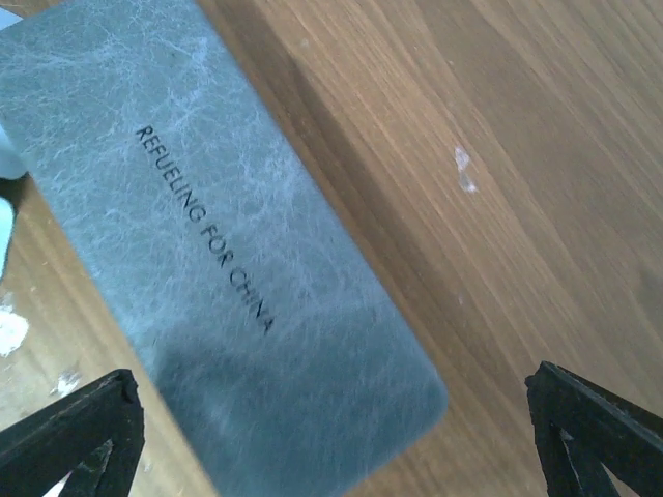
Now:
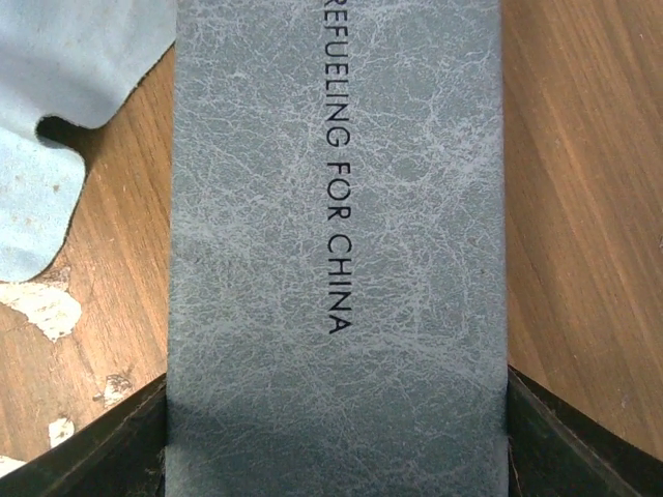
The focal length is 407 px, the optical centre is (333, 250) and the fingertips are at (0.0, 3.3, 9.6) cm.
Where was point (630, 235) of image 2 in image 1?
[438, 182]
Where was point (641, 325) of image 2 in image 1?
[460, 242]
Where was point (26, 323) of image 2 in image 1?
out of view
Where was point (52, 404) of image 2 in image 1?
[13, 408]
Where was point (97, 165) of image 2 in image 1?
[23, 207]
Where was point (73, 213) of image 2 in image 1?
[7, 248]
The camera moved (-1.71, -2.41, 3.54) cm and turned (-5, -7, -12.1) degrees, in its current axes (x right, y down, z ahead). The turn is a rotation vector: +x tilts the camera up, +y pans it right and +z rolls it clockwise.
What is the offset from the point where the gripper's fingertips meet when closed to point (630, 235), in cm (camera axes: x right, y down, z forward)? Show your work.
Match in image 1: (438, 182)
Lens distortion: small
Corrected for the turn = (438, 182) rotated by (5, 7, 12.1) degrees = (512, 172)
Shift in x = 512 - 630 = -118 px
Pixels from centre = 512 - 333 = 179 px
Depth = (focal length * move right - pixels from centre * move ahead) / shift = (407 * (-1.71) - 179 * 3.54) / (-118) = (-695.97 - 633.66) / (-118) = -1329.63 / (-118) = 11.3 cm
Right of the camera ~ 8.4 cm
Down from the camera ~ -0.4 cm
From the fingertips = (right, down, depth) - fingertips = (8.4, -0.4, 11.3) - (0.0, 3.3, 9.6) = (8.4, -3.7, 1.7) cm
Would closing now pinch that exact spot? no
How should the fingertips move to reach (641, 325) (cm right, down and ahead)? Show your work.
Match in image 1: (460, 242)
Lens distortion: small
Corrected for the turn = (460, 242) rotated by (5, 7, 12.1) degrees = (520, 239)
Shift in x = 520 - 641 = -121 px
Pixels from centre = 520 - 333 = 187 px
Depth = (focal length * move right - pixels from centre * move ahead) / shift = (407 * (-1.71) - 187 * 3.54) / (-121) = (-695.97 - 661.98) / (-121) = -1357.95 / (-121) = 11.2 cm
Right of the camera = (x - centre x) * depth / focal length = (641 - 333) * 11.2 / 407 = 8.5 cm
Down from the camera = (y - centre y) * depth / focal length = (325 - 250) * 11.2 / 407 = 2.1 cm
From the fingertips = (right, down, depth) - fingertips = (8.5, 2.1, 11.2) - (0.0, 3.3, 9.6) = (8.5, -1.2, 1.6) cm
Would closing now pinch that exact spot? no
